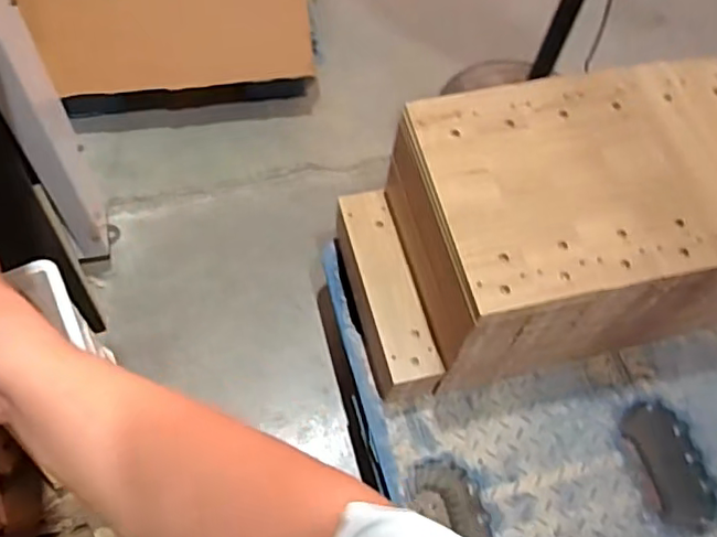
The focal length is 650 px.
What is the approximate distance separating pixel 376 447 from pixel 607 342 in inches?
17.52

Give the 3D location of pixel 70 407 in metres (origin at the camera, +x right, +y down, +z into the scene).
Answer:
(-0.148, 0.071, 0.328)

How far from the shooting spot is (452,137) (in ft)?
3.29

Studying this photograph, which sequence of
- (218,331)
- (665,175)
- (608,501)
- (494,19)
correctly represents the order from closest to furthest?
(665,175), (608,501), (218,331), (494,19)

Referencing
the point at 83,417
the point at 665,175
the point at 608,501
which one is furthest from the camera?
the point at 608,501

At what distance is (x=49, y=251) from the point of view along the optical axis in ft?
3.79

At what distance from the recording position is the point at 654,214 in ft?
3.18

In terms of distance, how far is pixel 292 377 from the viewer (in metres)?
1.37

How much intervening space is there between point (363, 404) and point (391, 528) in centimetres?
88.7

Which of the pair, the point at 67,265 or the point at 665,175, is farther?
the point at 67,265

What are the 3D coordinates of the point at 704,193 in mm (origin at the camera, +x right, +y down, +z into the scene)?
(516, -112, 993)

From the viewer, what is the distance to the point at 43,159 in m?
1.08

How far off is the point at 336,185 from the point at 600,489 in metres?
0.85

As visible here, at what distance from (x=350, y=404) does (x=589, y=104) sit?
0.73 m

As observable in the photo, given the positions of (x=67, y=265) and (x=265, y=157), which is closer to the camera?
(x=67, y=265)

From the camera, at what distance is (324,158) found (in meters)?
1.61

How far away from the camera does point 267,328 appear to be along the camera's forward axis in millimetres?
1400

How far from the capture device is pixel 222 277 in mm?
1425

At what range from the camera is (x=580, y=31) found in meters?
1.37

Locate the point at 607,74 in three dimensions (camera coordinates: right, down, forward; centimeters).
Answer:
(40.2, -31.4, 107.7)

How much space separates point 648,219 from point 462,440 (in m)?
0.48

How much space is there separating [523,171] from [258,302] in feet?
2.19

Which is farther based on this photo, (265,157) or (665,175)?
(265,157)
